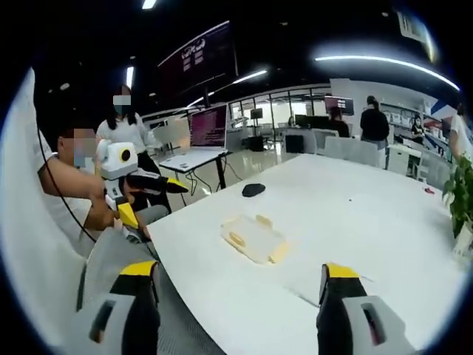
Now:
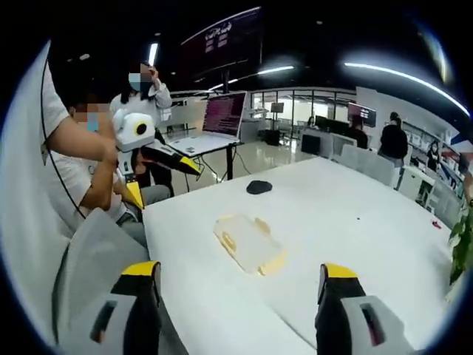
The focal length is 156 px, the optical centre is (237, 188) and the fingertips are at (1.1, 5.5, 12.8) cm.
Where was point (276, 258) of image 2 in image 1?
[282, 246]
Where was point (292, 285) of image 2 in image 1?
[301, 266]
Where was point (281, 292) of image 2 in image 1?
[293, 274]
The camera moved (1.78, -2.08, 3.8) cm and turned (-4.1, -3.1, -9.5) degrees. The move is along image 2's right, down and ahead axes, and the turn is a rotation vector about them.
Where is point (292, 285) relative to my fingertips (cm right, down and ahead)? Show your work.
In image 1: (301, 266)
Lens distortion: too large to triangulate
Estimated depth ≈ 25.0 cm
Right of the camera ≈ 10.8 cm
Down from the camera ≈ 19.0 cm
Offset = (right, down, depth) − fingertips = (10.8, 19.0, 25.0) − (1.1, 5.5, 12.8) = (9.7, 13.5, 12.2) cm
Between the fingers? no
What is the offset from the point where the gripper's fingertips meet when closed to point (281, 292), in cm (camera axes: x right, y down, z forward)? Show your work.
In image 1: (293, 274)
Lens distortion: too large to triangulate
Estimated depth ≈ 23.8 cm
Right of the camera ≈ 8.3 cm
Down from the camera ≈ 19.6 cm
Offset = (right, down, depth) − fingertips = (8.3, 19.6, 23.8) − (1.1, 5.5, 12.8) = (7.2, 14.1, 11.0) cm
Between the fingers? no
